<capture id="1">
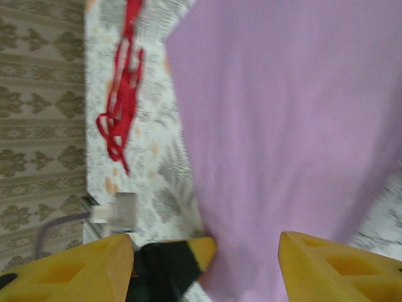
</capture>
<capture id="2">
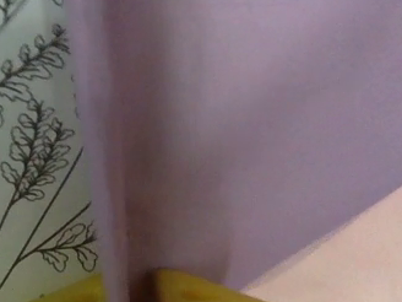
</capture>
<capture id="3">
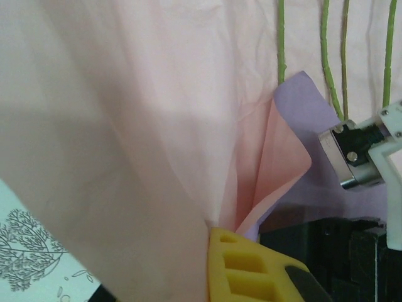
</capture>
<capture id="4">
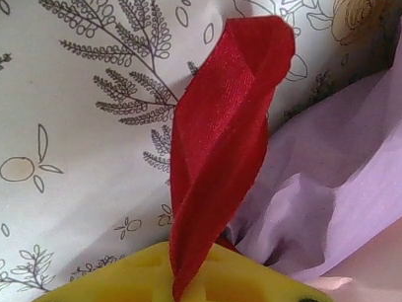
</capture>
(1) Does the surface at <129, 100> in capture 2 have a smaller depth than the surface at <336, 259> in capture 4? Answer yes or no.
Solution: yes
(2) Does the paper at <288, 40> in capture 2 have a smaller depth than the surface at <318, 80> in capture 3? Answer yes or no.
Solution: yes
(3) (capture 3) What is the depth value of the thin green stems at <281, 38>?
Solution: 22.4 cm
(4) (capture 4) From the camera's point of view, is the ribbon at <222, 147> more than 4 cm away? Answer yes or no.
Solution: yes
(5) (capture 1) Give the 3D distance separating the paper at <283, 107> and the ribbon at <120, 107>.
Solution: 30.1 cm
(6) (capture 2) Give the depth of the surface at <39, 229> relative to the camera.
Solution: 8.2 cm
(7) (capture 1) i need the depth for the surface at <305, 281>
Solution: 7.1 cm
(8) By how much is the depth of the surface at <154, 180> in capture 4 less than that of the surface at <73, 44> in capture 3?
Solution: 3.7 cm
